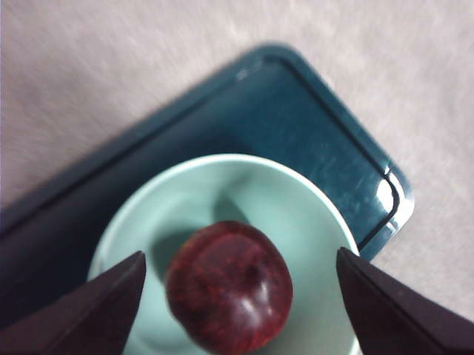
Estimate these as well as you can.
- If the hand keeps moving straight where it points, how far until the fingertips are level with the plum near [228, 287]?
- 1.6 centimetres
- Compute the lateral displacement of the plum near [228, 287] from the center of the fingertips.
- 0.7 centimetres to the left
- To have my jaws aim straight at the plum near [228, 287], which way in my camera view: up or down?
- Down
